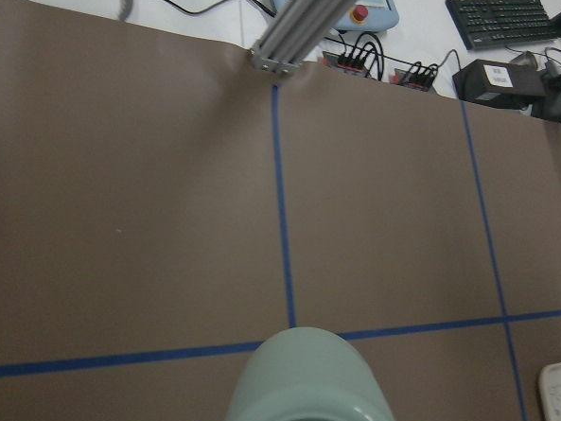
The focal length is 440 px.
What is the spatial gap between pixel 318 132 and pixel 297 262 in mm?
200

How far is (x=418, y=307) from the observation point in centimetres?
64.2

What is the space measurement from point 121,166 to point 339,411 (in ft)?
1.407

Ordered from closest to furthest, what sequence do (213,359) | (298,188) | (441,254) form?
1. (213,359)
2. (298,188)
3. (441,254)

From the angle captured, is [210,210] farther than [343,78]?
No

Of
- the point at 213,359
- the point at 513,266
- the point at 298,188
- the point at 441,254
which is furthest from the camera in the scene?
the point at 513,266

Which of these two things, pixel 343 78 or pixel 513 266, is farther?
pixel 513 266

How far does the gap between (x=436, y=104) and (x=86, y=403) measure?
0.698m

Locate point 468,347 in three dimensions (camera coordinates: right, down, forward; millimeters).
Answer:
(284, 207, 666)

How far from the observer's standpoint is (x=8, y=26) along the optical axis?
0.472 metres

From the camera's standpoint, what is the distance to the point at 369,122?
0.701 metres

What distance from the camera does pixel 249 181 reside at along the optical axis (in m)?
0.579

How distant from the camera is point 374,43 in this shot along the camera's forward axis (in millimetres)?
907

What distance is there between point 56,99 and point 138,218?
0.516 feet

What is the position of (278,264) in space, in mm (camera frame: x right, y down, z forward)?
(-2, 69, 563)

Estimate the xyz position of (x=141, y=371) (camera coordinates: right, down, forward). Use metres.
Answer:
(-0.142, 0.164, 0.447)

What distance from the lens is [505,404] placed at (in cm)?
67.4

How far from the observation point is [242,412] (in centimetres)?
13.0

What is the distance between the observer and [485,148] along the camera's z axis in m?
0.802

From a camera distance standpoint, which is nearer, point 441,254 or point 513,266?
point 441,254

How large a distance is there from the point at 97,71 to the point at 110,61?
0.021 metres

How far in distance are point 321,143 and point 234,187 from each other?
0.517ft

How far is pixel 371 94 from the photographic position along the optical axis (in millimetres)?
718
